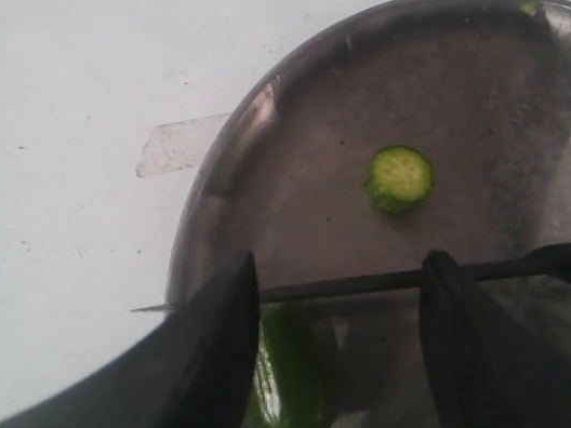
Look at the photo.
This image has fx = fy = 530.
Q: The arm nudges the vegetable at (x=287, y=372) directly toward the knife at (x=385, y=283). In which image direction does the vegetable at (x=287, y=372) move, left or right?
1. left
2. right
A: 2.
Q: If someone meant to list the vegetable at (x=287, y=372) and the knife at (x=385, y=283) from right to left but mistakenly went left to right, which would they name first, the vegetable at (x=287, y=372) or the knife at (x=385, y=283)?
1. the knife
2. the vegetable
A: 2.
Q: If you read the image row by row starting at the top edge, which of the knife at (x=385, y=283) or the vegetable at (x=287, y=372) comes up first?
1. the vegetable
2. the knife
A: 2.
